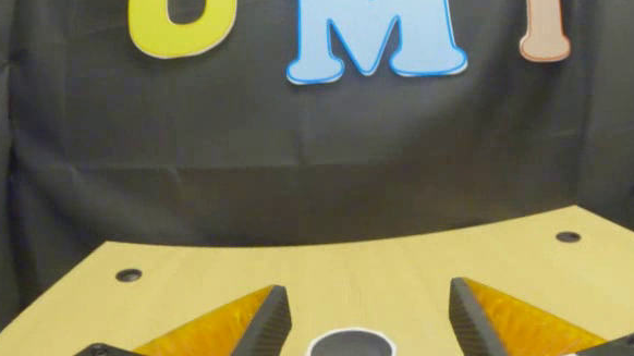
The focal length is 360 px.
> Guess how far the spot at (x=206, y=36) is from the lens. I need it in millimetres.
577
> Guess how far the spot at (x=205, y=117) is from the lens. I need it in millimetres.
645
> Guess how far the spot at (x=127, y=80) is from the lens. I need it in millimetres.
621
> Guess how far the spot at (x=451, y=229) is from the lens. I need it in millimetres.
703
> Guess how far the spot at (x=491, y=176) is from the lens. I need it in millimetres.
658
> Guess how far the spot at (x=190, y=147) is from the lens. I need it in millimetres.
670
